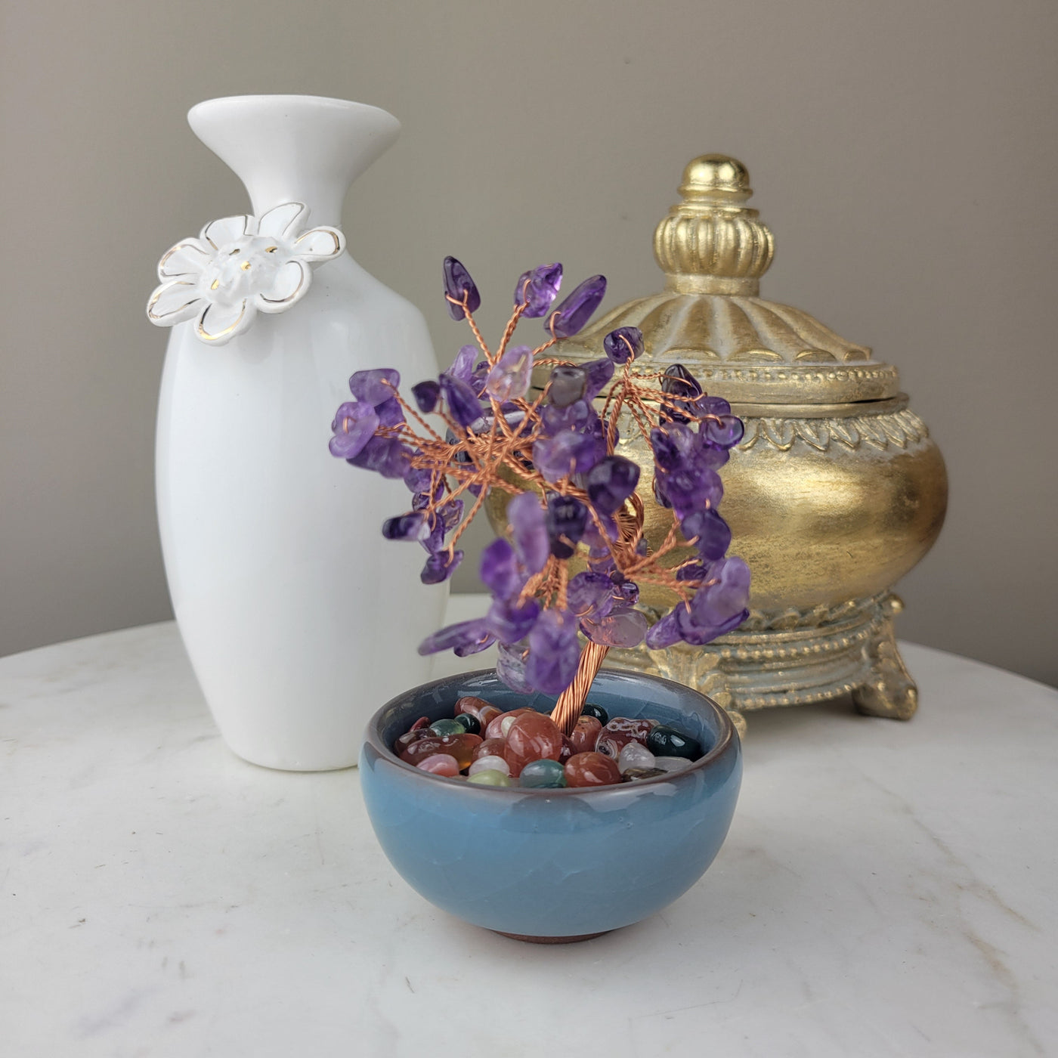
The gold urn seen at 785,468 lies at roughly 20 inches from the camera.
The physical length of the white ceramic vase seen at 278,476 comes to roughly 8 inches.
Lengthwise, the gold urn seen at 785,468 comes in at around 7 inches.
From the gold urn seen at 785,468 to the white ceramic vase seen at 278,476 it is 6 inches.
The span of the blue ceramic bowl seen at 553,828 along its longest direction is 3 inches.
